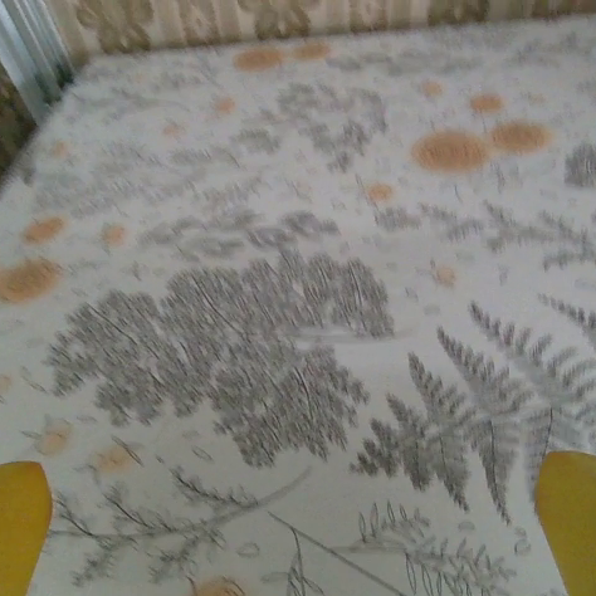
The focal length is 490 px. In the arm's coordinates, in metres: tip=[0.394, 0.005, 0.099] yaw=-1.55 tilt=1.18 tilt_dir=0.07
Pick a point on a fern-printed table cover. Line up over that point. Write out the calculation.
Fern-printed table cover: pixel (291, 298)
Spot straight below the gripper: (320, 579)
Error right in the image ≈ -0.007 m
Error up in the image ≈ 0.116 m
Image right, in the arm's axes = (cos(yaw), sin(yaw)) = (cos(-1.55), sin(-1.55)) = (0.021, -1.000)
Image up, in the arm's axes = (-sin(yaw), cos(yaw)) = (1.000, 0.021)
Move = error right · image right + error up · image up = -0.007 · (0.021, -1.000) + 0.116 · (1.000, 0.021) = (0.116, 0.009) m
Goal = tip + move = (0.394, 0.005) + (0.116, 0.009) = (0.510, 0.014) m
Distance to move = √(0.116² + 0.009²) = 0.116 m
Lined up already (within 0.02 m)? 0.116 ≥ 0.02, so no
